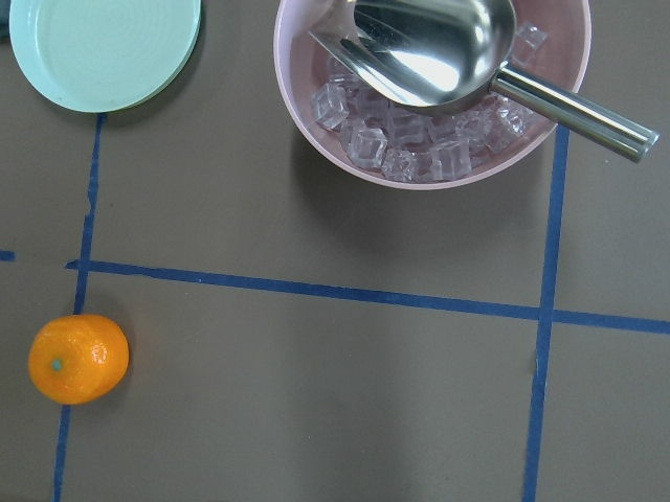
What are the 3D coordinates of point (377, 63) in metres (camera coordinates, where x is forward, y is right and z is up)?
(0.334, 0.028, 0.128)

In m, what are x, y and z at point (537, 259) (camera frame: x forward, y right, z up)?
(0.385, 0.160, -0.008)

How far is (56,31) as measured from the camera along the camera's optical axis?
453 mm

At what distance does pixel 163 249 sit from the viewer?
0.432 m

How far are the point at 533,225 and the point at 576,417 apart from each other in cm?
15.3

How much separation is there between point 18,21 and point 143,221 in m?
0.221

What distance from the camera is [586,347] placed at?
37.7 centimetres

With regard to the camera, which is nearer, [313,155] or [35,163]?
[313,155]

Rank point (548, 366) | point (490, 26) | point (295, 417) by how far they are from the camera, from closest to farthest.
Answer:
point (490, 26) → point (548, 366) → point (295, 417)

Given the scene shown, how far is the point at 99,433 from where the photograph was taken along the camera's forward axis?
1.418 ft

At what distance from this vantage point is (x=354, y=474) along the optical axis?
15.68 inches

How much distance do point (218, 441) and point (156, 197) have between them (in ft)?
0.728

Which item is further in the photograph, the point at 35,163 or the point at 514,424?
the point at 35,163

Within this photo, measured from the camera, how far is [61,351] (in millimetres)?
382

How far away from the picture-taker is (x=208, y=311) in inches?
16.65

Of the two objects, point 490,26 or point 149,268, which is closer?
point 490,26

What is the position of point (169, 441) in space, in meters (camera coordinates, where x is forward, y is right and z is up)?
(0.423, -0.146, -0.168)

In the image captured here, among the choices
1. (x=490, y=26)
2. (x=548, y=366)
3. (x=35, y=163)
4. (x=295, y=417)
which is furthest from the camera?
(x=35, y=163)

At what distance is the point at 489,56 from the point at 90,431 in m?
0.448

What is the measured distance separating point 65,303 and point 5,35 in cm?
26.6

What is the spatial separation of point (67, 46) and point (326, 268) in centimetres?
32.1

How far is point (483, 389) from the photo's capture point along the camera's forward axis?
1.268 feet

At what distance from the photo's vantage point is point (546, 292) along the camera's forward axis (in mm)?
383
